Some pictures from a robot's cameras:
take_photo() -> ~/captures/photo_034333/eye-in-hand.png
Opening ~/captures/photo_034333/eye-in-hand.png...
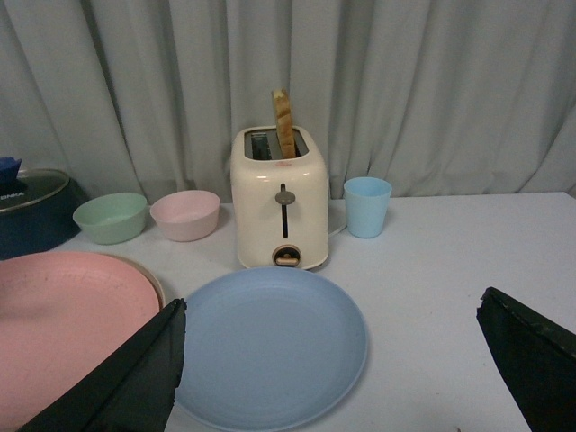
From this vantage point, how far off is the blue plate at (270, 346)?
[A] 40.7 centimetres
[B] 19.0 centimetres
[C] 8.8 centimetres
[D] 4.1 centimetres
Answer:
[A] 40.7 centimetres
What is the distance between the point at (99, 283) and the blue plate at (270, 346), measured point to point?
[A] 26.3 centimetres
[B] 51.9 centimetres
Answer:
[A] 26.3 centimetres
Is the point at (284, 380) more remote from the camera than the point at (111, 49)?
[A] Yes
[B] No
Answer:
[B] No
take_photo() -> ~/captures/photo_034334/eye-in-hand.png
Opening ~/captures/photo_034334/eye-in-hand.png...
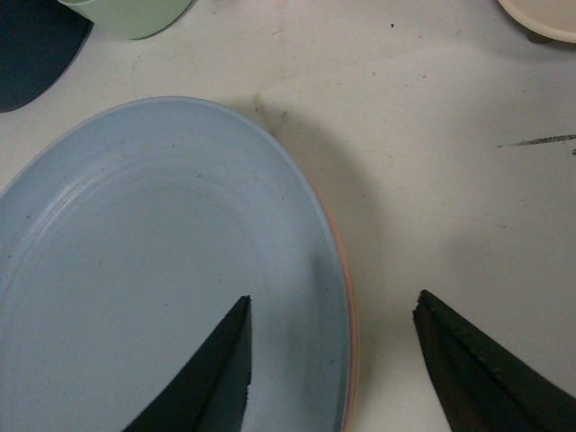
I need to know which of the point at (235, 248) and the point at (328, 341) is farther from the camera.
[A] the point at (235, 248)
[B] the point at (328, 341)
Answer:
[A] the point at (235, 248)
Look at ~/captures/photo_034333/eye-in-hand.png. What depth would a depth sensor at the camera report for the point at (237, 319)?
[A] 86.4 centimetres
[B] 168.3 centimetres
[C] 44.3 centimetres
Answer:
[C] 44.3 centimetres
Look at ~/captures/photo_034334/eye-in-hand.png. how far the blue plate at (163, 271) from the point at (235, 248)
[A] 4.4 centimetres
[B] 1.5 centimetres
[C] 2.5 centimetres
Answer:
[A] 4.4 centimetres
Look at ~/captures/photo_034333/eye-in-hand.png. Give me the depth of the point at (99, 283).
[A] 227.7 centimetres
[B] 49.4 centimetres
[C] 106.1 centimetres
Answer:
[B] 49.4 centimetres
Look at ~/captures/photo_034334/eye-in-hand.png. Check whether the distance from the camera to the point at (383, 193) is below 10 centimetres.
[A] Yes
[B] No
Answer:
[B] No
